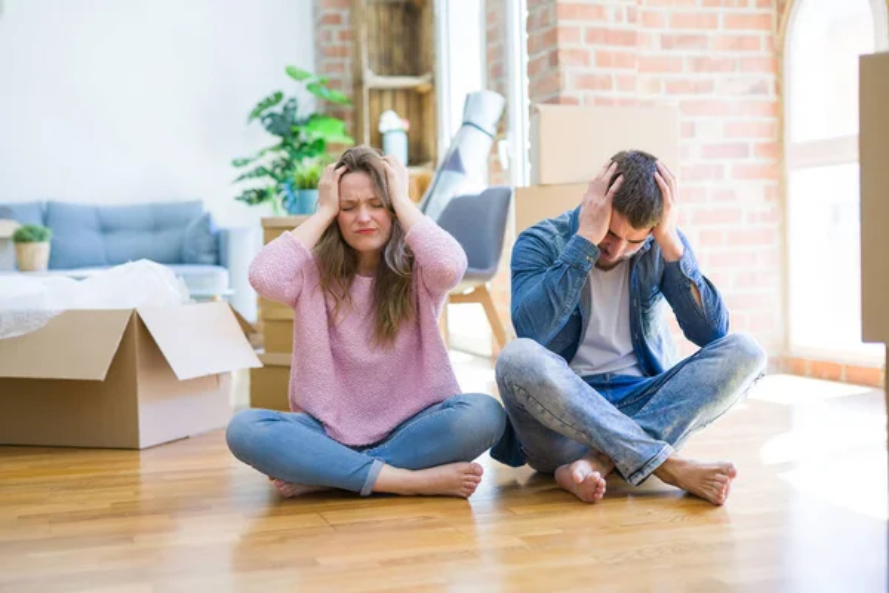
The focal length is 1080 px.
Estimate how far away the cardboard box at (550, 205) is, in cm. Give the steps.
Edge pixels: (514, 217), (586, 185)
Real span ≈ 20.8 cm
Span in the image = √((586 - 514)² + (217 - 185)²) = 79 px
Distance from the camera = focal length × real span / span in the image = 1080 × 20.8 / 79 = 284.4 cm
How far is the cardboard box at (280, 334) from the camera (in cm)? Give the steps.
Edge pixels: (278, 319), (278, 352)
Real span ≈ 10.4 cm
Span in the image = 352 - 319 = 33 px
Distance from the camera = focal length × real span / span in the image = 1080 × 10.4 / 33 = 340.4 cm
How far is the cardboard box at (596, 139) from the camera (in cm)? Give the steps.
Edge pixels: (531, 144), (678, 144)
Real span ≈ 39.5 cm
Span in the image = 678 - 531 = 147 px
Distance from the camera = focal length × real span / span in the image = 1080 × 39.5 / 147 = 290.2 cm
